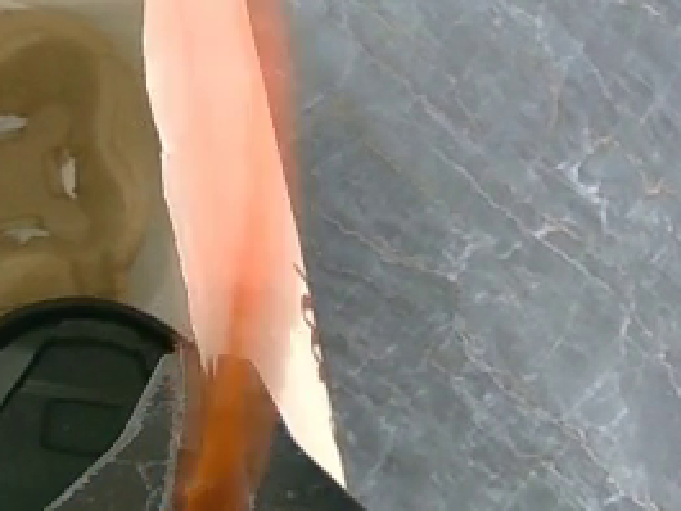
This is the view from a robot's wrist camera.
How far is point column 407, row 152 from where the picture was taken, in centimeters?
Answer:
Around 43.7 centimeters.
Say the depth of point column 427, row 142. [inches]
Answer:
Around 17.3 inches.
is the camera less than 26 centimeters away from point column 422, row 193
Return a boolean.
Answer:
False
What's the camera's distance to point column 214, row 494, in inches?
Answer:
Around 3.7 inches.
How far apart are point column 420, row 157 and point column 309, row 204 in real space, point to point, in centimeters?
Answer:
Around 5.3 centimeters.
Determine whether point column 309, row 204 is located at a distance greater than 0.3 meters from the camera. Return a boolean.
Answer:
True
